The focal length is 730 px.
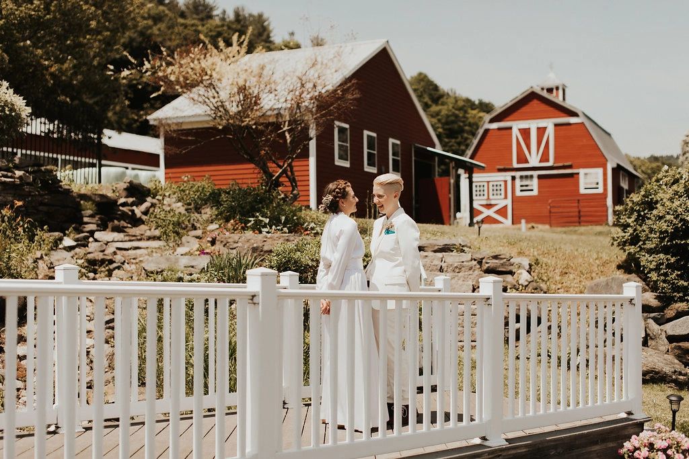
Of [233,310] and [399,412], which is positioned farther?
[233,310]

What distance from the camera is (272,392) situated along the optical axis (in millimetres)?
3574

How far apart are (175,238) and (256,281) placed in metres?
11.0

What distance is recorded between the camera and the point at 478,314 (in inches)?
183

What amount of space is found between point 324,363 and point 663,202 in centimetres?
904

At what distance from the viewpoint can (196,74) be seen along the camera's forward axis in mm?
16891

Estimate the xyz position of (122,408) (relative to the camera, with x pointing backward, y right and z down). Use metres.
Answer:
(-3.18, -0.97, 0.78)

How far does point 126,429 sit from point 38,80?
17384 millimetres

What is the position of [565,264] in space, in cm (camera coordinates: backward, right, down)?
(-1334, 404, 64)

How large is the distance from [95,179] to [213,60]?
15.3 feet

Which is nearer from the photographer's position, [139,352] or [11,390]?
[11,390]

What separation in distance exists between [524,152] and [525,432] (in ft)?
89.2

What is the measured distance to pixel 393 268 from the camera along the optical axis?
503 centimetres

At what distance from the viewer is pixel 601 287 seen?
38.9 feet

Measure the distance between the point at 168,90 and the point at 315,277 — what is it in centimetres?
849

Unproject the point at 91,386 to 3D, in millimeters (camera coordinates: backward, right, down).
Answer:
(-8172, -2840, 1765)

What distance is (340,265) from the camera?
481 cm

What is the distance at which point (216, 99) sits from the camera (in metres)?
17.2

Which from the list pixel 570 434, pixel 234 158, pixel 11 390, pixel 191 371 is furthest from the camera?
pixel 234 158

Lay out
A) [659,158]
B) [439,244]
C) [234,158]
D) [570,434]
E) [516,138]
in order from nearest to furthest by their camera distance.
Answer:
1. [570,434]
2. [439,244]
3. [234,158]
4. [516,138]
5. [659,158]

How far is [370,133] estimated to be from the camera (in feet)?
75.2

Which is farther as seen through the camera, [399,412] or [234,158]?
[234,158]

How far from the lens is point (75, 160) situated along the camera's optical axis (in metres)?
19.1
